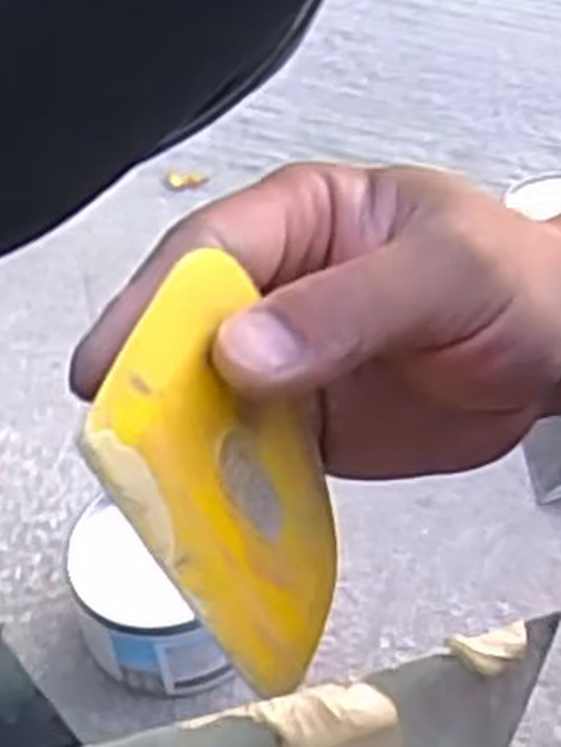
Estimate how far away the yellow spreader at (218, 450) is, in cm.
26.1
